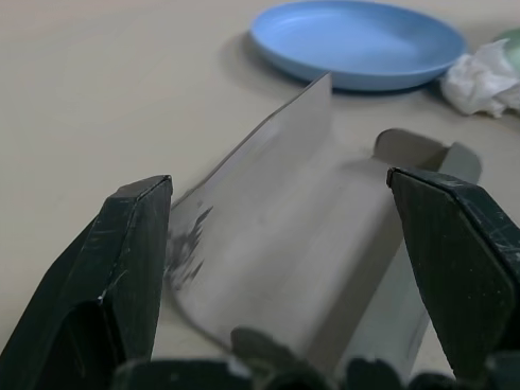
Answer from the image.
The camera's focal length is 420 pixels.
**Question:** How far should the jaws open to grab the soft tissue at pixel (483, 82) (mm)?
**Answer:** It's about 55 mm across.

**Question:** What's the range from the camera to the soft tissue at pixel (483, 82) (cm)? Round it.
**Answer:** Maybe 31 cm.

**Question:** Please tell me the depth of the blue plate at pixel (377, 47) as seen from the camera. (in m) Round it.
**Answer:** Its depth is about 0.41 m.

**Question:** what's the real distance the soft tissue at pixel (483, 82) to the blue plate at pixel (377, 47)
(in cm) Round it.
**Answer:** Around 12 cm.

